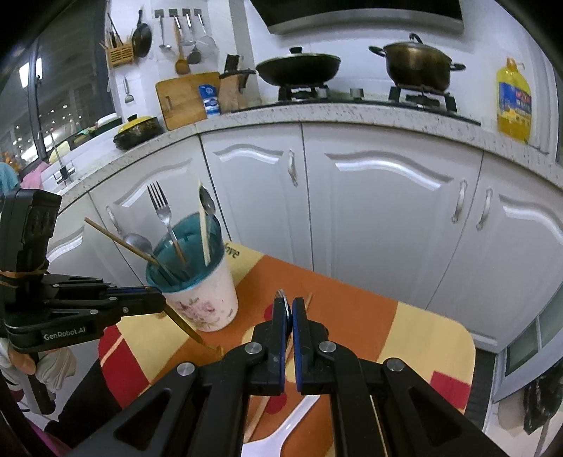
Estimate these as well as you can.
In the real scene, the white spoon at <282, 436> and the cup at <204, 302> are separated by 188mm, point to point.
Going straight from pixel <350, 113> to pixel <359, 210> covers 259mm.
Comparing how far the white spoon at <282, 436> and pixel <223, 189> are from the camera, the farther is pixel <223, 189>.
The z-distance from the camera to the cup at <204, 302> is 255mm.
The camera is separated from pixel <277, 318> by 102mm.
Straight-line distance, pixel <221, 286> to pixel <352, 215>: 434mm.
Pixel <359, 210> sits 552mm from the camera.
